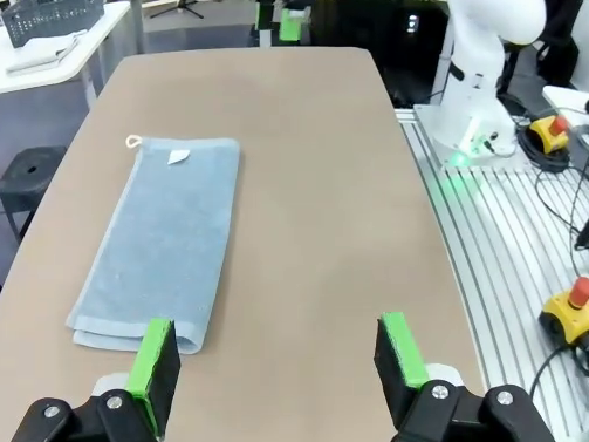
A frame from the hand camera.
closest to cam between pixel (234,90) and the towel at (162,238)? It's the towel at (162,238).
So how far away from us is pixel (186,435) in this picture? It's about 37.5 cm away.
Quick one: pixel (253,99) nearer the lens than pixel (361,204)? no
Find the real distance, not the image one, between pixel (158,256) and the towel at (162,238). Somewhere around 2.9 cm.
